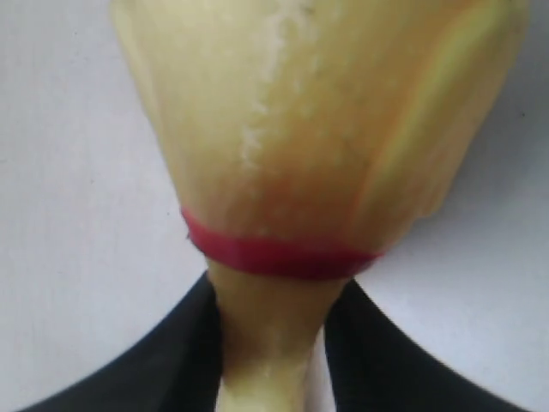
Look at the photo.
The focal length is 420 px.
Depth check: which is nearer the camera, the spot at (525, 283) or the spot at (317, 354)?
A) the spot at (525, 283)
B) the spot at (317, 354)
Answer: A
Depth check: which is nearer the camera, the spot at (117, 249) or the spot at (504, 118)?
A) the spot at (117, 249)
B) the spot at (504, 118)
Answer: B
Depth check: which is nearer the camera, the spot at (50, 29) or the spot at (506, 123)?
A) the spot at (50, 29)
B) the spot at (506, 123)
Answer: B
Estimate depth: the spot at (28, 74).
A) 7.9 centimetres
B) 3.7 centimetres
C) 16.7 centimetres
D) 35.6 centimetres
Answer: C
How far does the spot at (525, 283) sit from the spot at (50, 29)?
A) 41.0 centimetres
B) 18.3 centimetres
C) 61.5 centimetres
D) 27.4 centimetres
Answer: B
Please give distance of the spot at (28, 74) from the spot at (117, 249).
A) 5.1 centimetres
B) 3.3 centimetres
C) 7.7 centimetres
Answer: C
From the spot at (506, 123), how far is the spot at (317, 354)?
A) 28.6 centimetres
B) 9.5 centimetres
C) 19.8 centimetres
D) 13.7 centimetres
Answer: B
